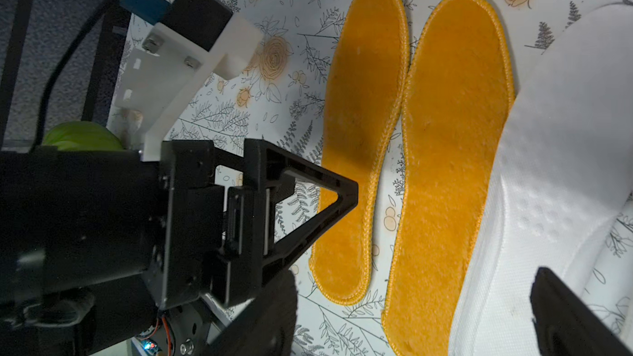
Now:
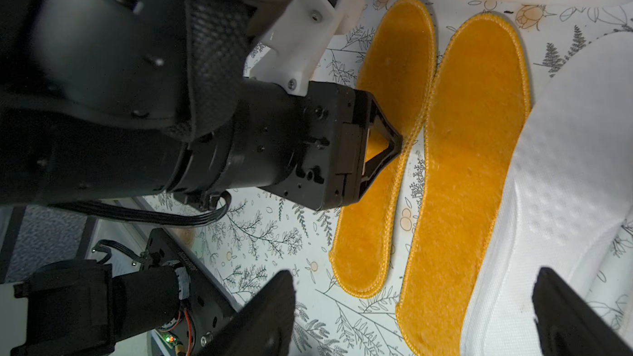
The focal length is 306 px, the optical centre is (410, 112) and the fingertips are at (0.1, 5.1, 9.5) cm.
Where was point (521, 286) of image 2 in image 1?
[512, 287]
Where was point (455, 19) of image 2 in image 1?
out of view
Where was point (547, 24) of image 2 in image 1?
[539, 1]
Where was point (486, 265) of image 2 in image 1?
[473, 266]
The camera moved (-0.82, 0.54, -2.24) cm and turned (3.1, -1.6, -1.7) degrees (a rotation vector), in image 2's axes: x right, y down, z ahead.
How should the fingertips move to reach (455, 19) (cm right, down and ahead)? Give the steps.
Same point in image 1: out of view, so can't triangulate
Estimated depth ≈ 25.6 cm
Right of the camera ≈ 3.7 cm
Down from the camera ≈ -7.2 cm
From the fingertips = (right, down, depth) - fingertips = (3.7, -7.2, 25.6) - (0.1, 5.1, 9.5) = (3.6, -12.3, 16.1) cm
Between the fingers? no
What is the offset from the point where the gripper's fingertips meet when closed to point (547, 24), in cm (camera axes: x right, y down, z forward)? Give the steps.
Same point in image 1: (539, 1)
Lens distortion: small
With the camera's turn undone = (539, 1) rotated by (-3.1, 1.6, 1.7) degrees = (550, 22)
Parallax in x = 550 - 547 = 3 px, too small to triangulate
Estimated depth ≈ 22.0 cm
Right of the camera ≈ 9.8 cm
Down from the camera ≈ -5.9 cm
From the fingertips = (right, down, depth) - fingertips = (9.8, -5.9, 22.0) - (0.1, 5.1, 9.5) = (9.7, -11.0, 12.5) cm
Between the fingers? no
